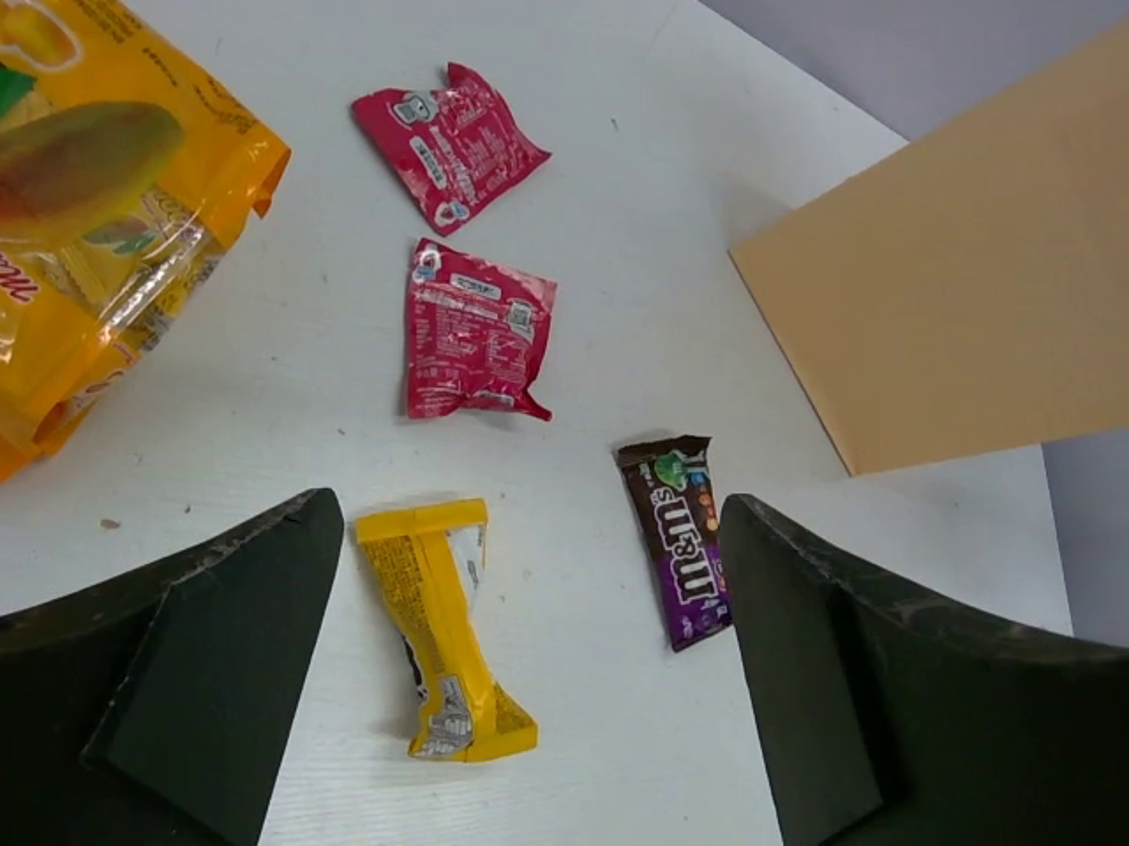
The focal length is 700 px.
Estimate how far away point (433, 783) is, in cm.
33.2
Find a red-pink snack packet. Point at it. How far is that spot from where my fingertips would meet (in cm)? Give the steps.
Where the fingertips would meet: pixel (526, 507), depth ≈ 14.9 cm
Red-pink snack packet: pixel (452, 141), depth ≈ 40.6 cm
Forward = object depth - fingertip depth = 40.6 - 14.9 = 25.7 cm
Right of the fingertips ≈ -5.3 cm
Down from the fingertips ≈ -18.6 cm
Total distance = √(forward² + right² + down²) = √(25.7² + (-5.3)² + (-18.6)²) = 32.2 cm
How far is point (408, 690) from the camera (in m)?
0.336
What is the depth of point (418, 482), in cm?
36.2
